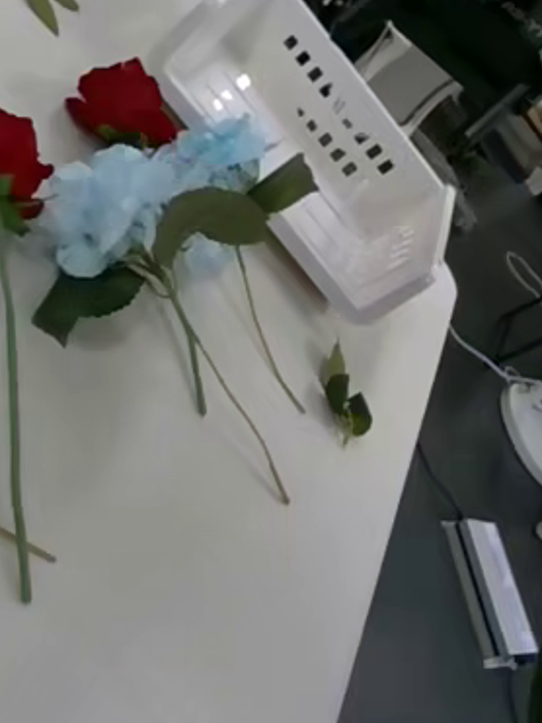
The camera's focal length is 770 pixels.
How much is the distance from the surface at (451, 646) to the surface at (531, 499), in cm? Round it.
99
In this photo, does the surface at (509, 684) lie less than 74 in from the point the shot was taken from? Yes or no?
no
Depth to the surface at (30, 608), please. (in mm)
430
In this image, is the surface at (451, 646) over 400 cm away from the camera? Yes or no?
no
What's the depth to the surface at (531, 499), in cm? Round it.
306
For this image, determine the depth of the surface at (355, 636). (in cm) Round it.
64
